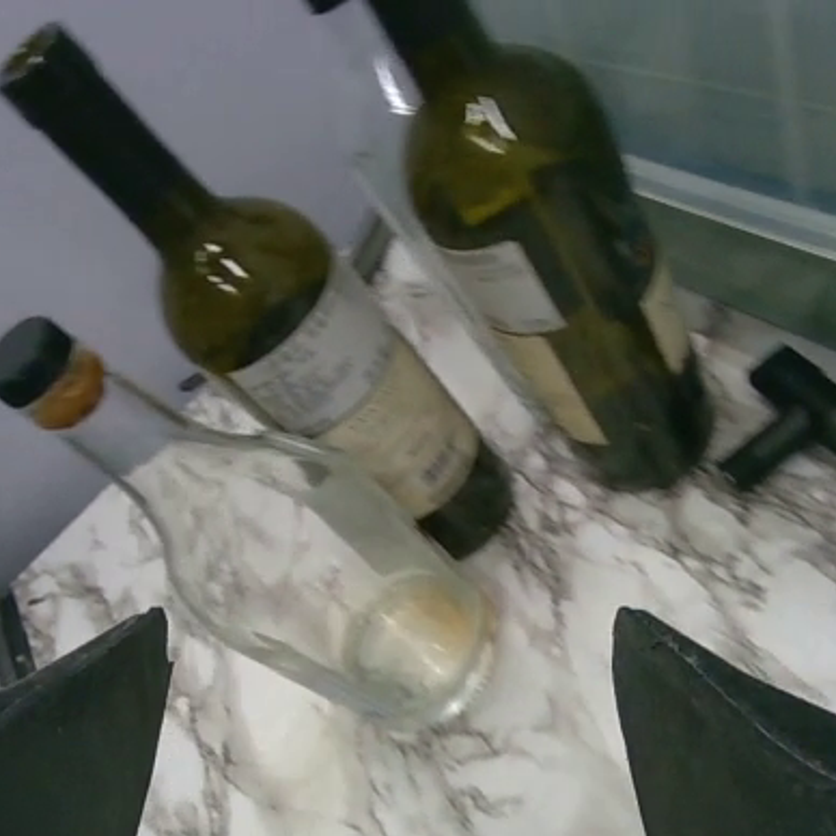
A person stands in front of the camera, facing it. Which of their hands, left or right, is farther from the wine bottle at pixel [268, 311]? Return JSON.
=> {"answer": "left"}
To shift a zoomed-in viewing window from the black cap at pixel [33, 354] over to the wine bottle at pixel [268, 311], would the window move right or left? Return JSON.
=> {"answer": "right"}
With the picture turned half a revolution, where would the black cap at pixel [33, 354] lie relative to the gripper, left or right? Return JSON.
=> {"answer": "right"}
